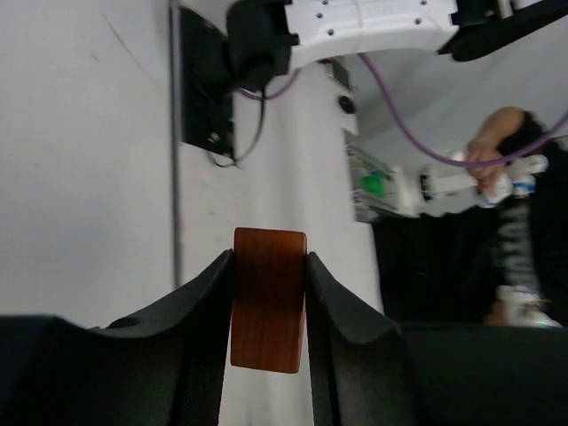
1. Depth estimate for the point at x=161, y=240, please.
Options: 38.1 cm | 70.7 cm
38.1 cm
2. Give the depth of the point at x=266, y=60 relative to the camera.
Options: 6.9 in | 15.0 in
15.0 in
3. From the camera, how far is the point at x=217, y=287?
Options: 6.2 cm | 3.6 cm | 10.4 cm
10.4 cm
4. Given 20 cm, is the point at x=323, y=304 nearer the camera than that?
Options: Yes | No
Yes
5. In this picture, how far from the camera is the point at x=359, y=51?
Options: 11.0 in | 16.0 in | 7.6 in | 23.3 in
16.0 in
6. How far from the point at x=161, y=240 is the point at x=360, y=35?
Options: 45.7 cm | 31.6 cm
31.6 cm
